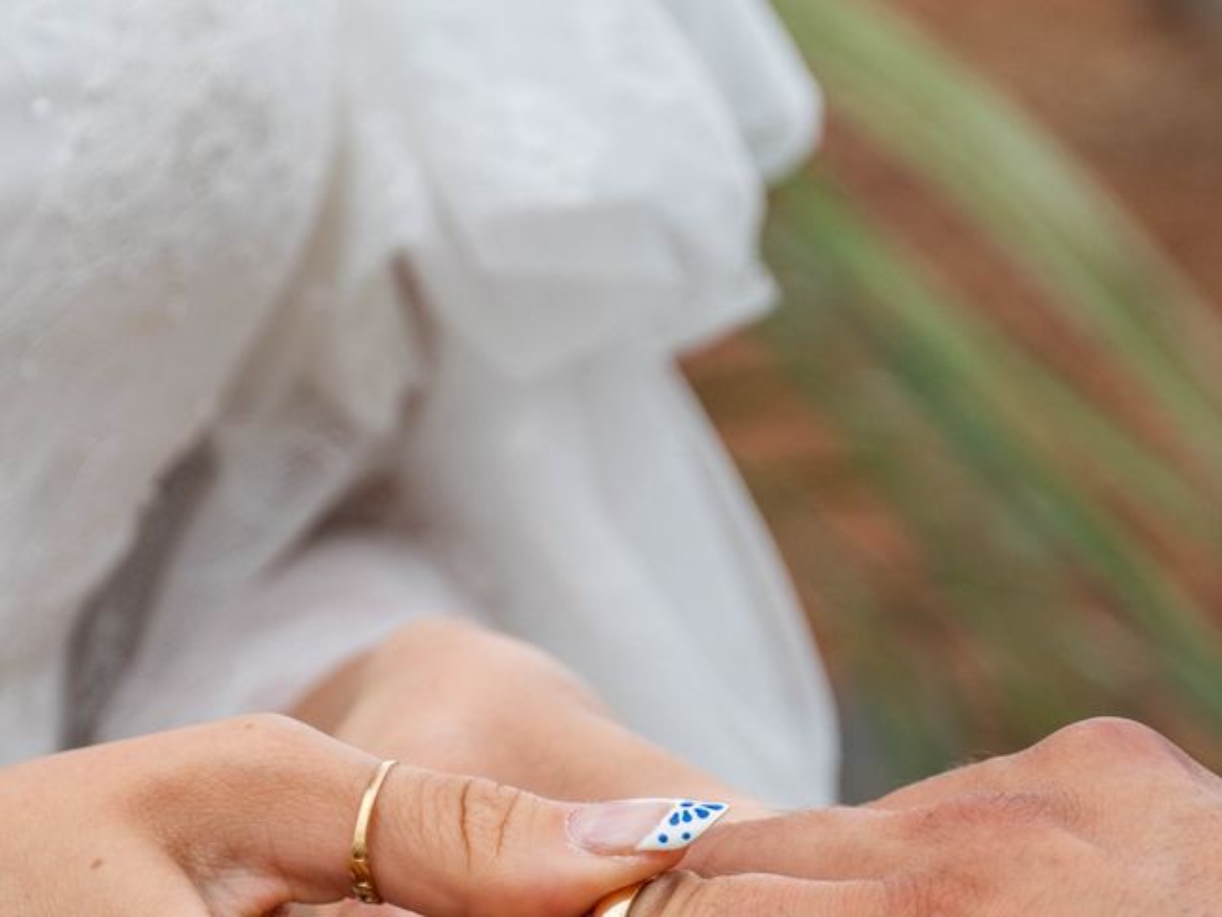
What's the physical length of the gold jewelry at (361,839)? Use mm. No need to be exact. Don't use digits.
nineteen millimetres
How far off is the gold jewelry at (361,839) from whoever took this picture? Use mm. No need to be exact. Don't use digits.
four hundred thirteen millimetres
